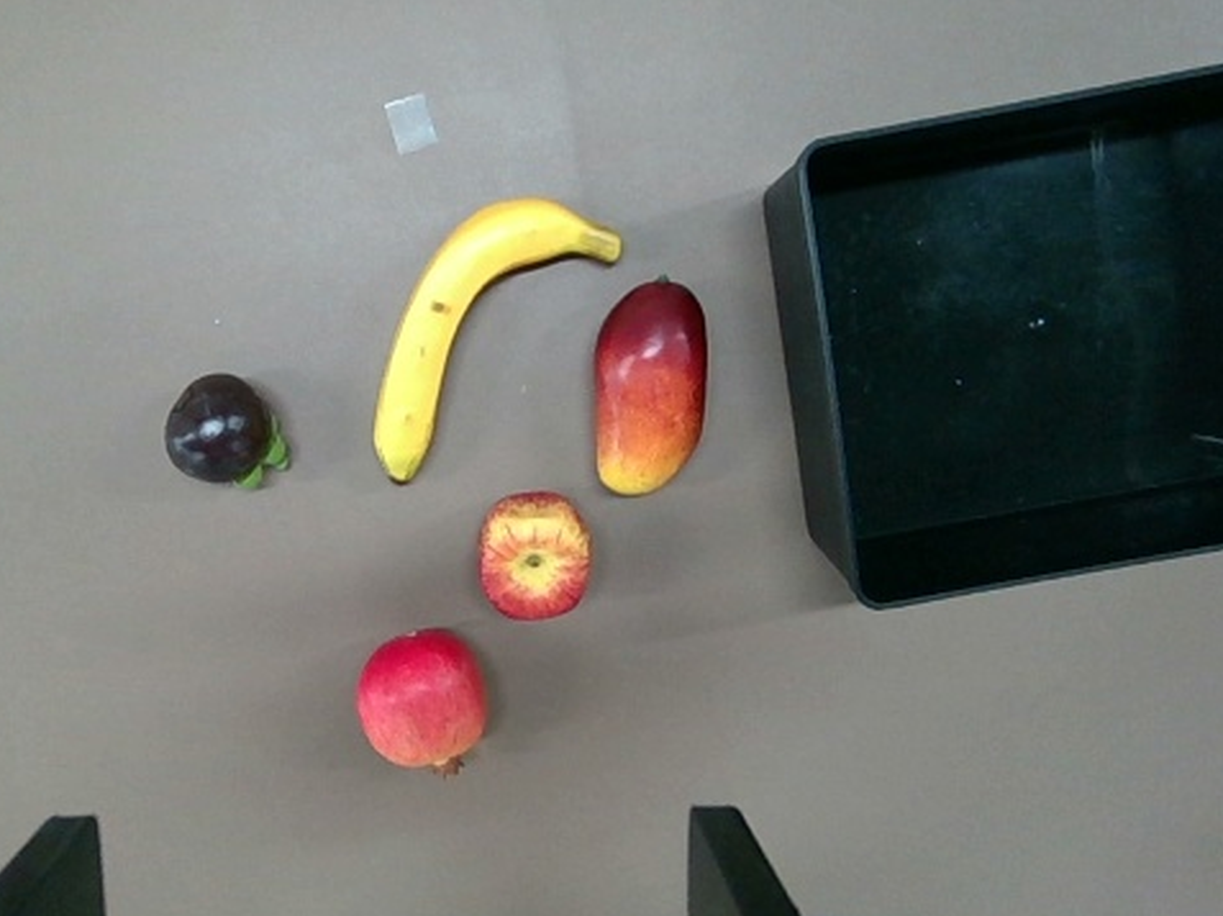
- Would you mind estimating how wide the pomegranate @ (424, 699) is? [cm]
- about 7.5 centimetres
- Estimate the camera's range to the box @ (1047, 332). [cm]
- about 58.8 centimetres
